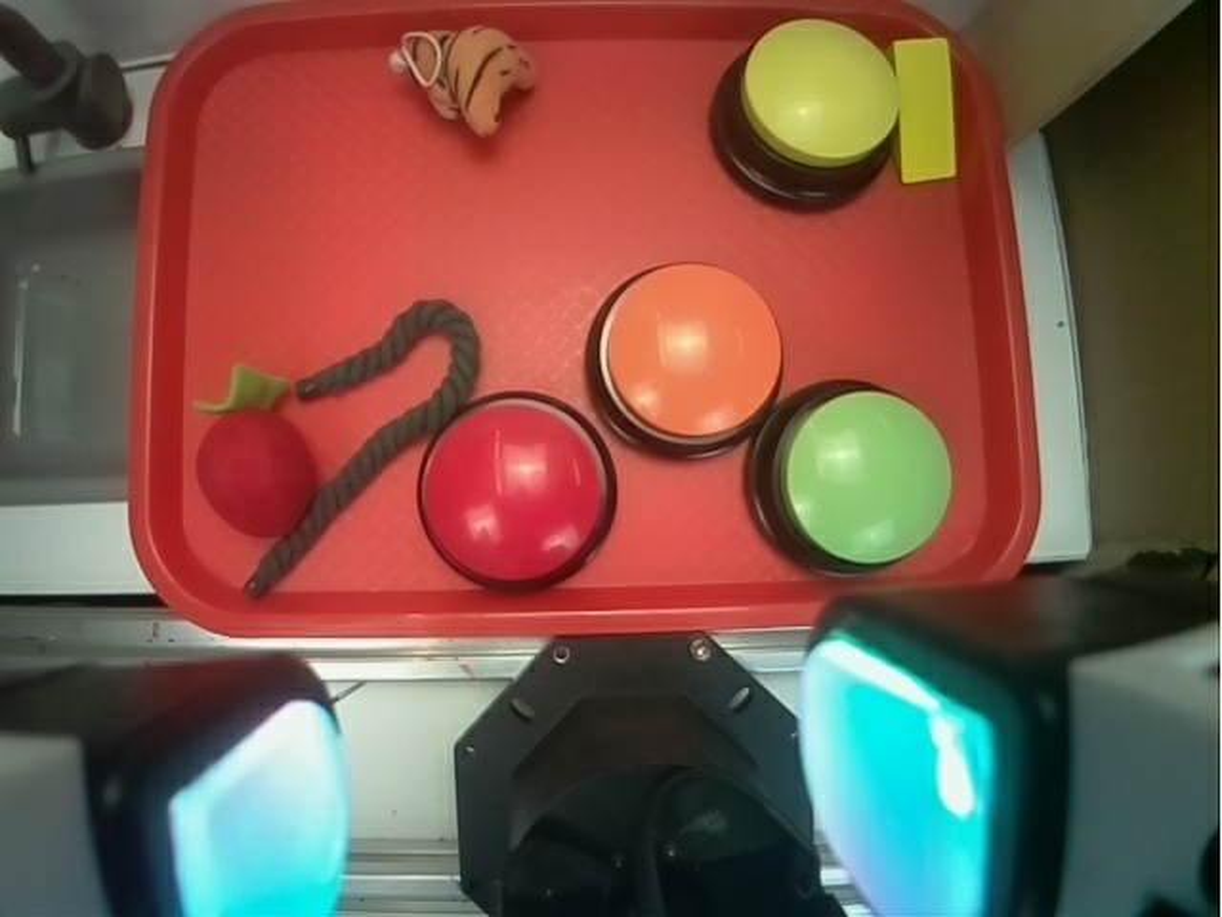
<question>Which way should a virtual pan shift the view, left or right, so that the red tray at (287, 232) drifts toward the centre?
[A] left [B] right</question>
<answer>A</answer>
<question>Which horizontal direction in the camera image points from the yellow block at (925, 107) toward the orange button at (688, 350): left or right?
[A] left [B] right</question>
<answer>A</answer>
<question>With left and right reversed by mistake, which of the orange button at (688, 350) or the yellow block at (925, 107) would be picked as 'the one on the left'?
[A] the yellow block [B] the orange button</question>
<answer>A</answer>
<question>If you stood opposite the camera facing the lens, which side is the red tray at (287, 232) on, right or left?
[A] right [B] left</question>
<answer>A</answer>
